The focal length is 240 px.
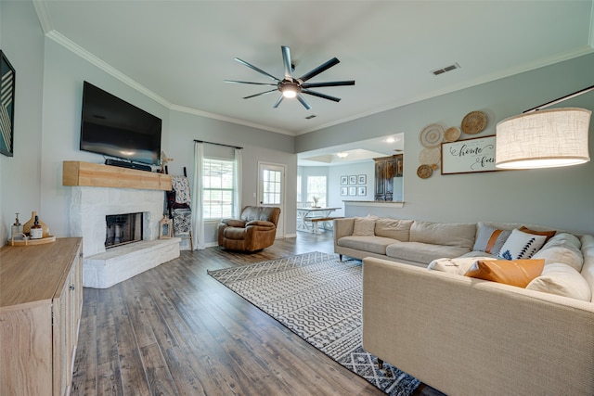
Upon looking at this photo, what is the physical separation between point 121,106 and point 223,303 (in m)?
3.25

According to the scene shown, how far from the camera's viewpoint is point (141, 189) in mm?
4020

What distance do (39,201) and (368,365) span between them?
148 inches

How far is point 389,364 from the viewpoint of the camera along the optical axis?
1.69m

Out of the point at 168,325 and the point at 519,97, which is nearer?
the point at 168,325

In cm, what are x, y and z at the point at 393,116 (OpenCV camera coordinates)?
(187, -157, 468)

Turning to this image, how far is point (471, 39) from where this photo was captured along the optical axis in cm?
272

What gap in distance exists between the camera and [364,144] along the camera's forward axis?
5703 millimetres

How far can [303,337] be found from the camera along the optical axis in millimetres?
2031

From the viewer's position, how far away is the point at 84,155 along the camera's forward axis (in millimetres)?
3277

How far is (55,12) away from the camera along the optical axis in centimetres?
245

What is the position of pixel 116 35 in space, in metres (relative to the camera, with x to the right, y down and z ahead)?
(-2.06, -1.86, 2.78)

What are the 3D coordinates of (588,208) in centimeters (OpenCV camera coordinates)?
(346, 12, 288)

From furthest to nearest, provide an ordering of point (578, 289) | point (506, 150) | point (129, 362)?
point (129, 362)
point (506, 150)
point (578, 289)

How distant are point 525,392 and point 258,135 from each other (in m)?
6.08

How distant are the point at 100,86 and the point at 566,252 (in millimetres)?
5284

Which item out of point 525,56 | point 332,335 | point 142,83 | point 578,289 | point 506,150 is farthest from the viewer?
point 142,83

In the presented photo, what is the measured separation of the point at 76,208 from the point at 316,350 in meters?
3.30

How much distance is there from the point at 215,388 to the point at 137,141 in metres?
3.86

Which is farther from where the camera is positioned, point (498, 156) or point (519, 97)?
point (519, 97)

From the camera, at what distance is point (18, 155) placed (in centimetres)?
215

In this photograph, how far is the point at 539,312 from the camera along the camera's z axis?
3.32ft

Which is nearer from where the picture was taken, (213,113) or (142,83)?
(142,83)
